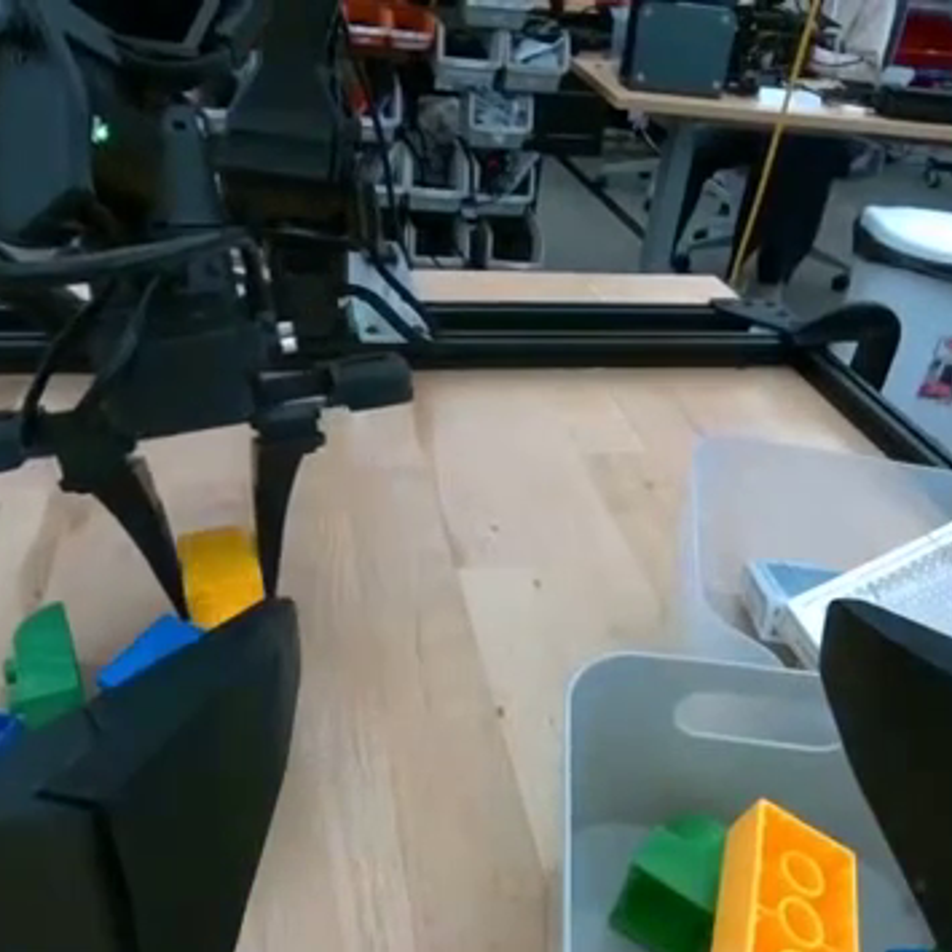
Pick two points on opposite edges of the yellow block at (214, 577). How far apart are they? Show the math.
Physical span ≈ 3.1 cm
Opposite edges: (183, 584), (259, 569)
Apparent span = √((259 - 183)² + (584 - 569)²) = 77 px
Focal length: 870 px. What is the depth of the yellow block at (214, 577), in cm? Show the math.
Distance from the camera = focal length · physical span / apparent span = 870 · 3.1 / 77 = 35.0 cm
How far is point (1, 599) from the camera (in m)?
0.373
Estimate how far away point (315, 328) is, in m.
0.350
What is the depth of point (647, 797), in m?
0.298
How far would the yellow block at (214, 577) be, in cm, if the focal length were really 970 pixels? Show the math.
Distance from the camera = focal length · physical span / apparent span = 970 · 3.1 / 77 = 39.1 cm
